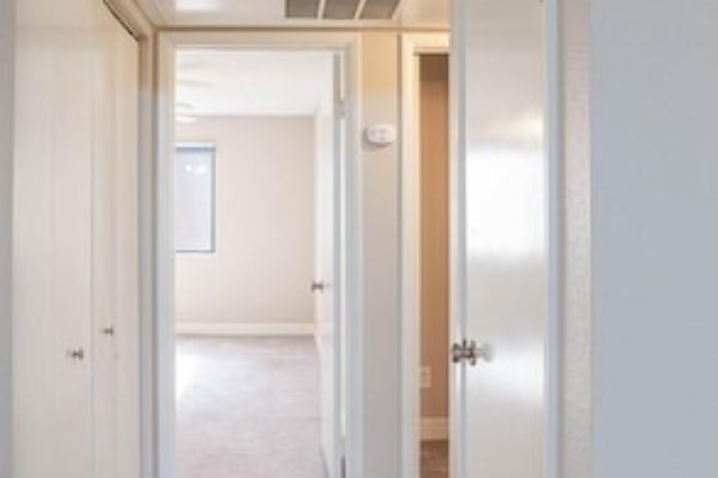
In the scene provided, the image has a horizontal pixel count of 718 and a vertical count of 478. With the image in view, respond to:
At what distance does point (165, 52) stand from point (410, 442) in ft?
6.78

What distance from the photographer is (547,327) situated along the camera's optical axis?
144 cm

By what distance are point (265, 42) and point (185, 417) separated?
107 inches

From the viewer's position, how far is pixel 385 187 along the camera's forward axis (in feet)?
10.5

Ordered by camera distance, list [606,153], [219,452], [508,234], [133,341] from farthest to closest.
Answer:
[219,452]
[133,341]
[508,234]
[606,153]

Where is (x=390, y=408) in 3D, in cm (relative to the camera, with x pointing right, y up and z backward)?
(13, -76, -322)

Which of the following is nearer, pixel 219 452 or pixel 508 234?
pixel 508 234

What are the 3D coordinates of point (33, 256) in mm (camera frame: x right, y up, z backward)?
(-762, -40, -1559)

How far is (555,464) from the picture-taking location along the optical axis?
1.45 meters

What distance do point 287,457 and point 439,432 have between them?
966 mm

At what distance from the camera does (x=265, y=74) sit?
5096mm

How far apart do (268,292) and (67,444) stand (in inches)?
241

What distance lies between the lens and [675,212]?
1.30 metres

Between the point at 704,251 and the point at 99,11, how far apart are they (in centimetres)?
188

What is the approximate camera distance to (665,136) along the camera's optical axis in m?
1.29

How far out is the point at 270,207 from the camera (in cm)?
789

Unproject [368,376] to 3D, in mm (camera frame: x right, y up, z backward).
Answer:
(27, -616, -3200)

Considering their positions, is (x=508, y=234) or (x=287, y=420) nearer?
(x=508, y=234)

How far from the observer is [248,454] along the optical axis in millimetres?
3963

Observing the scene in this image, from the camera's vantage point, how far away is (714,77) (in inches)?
51.1

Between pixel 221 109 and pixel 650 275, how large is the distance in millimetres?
6180

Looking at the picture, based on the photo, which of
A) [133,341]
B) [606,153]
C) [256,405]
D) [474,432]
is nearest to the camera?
[606,153]
